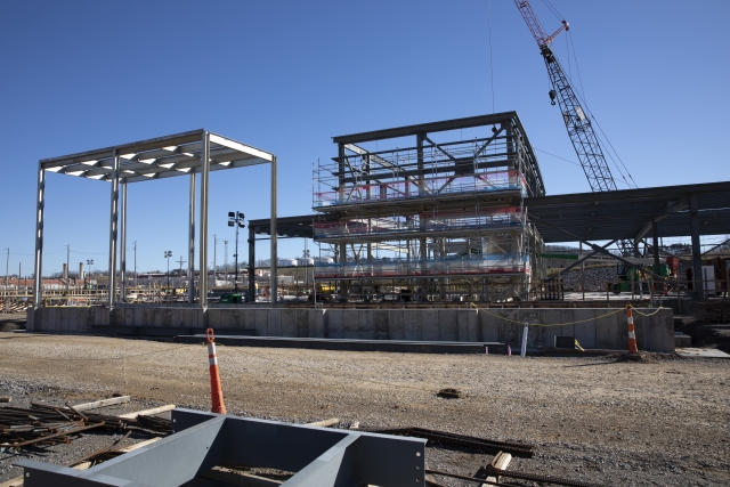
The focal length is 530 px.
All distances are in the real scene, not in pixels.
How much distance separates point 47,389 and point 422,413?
7.28 m

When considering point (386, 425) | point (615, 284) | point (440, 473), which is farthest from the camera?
point (615, 284)

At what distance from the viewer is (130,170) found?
32.3 m

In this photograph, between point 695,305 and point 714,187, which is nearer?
point 695,305

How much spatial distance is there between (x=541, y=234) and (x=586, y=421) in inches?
1608

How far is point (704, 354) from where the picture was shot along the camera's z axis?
13.8 metres

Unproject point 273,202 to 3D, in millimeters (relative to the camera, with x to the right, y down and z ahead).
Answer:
(-5102, -2281, 29359)

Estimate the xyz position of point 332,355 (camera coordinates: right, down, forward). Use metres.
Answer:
(-0.90, 3.09, 14.60)

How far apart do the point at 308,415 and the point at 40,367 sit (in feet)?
30.3

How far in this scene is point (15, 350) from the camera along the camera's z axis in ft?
57.2

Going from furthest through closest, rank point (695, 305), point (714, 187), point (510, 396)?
1. point (714, 187)
2. point (695, 305)
3. point (510, 396)

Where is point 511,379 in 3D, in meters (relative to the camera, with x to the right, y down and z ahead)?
(2.78, 2.58, 10.03)

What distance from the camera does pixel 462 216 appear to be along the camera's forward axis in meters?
30.5

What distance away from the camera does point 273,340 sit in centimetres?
1723

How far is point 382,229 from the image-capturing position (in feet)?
108

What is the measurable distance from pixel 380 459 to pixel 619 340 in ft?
43.0

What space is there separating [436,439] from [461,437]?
0.29 m

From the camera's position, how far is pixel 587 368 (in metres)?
11.3

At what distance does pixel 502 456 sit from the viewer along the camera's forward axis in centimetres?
527

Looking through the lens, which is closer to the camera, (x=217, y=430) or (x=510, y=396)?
(x=217, y=430)

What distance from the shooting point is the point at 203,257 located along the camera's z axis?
25766 millimetres

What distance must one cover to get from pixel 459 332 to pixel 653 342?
5.43m
